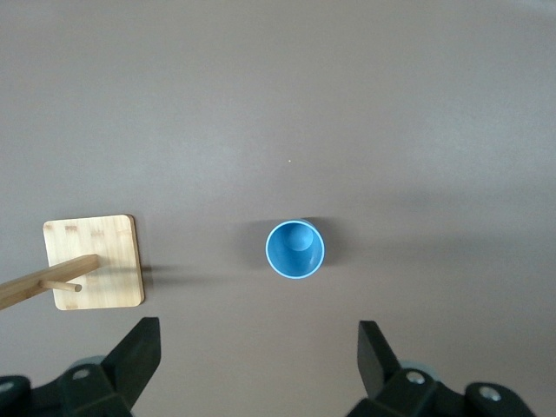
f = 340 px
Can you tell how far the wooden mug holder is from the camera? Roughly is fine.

It's 0.57 m away.

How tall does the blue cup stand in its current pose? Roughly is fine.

I'd say 0.08 m.

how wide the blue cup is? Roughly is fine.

I'd say 0.08 m.

